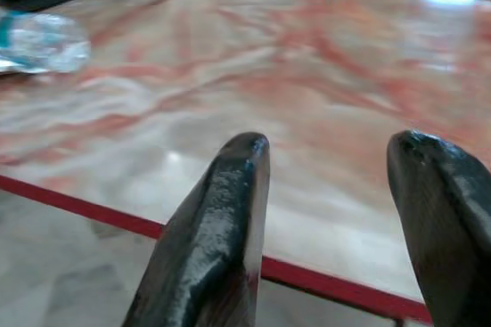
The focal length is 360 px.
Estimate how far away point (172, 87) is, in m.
0.327
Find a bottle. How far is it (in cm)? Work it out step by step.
Position in the image: (32, 40)
Endpoints: (40, 13), (40, 72)
Size in the image = 72 − 13 = 59 px
Actual size ≈ 5.4 cm
Distance from the camera = focal length × actual size ÷ size in the image = 360 × 5.4 ÷ 59 = 32.9 cm
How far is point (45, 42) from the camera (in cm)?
34.0
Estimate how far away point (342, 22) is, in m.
0.449
